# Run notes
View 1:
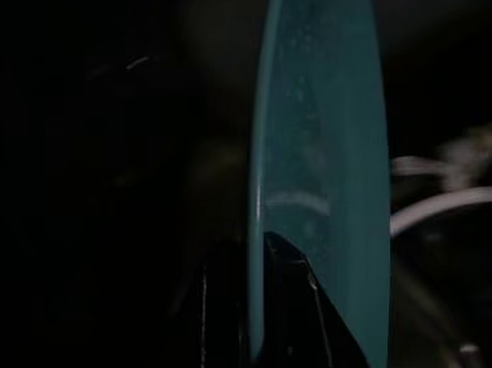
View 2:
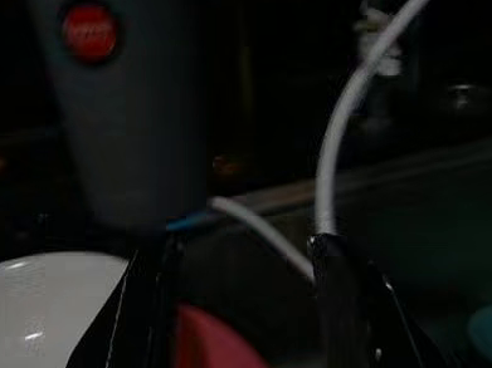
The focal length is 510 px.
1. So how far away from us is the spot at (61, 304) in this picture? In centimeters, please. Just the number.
26.1
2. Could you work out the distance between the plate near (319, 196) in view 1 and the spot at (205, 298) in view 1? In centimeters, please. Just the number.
12.6
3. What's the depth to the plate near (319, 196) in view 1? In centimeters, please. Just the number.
20.1
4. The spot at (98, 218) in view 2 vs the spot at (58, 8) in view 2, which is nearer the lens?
spot at (58, 8) in view 2
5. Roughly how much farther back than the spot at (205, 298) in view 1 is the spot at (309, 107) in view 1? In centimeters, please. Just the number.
10.6
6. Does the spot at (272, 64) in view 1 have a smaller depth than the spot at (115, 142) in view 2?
yes
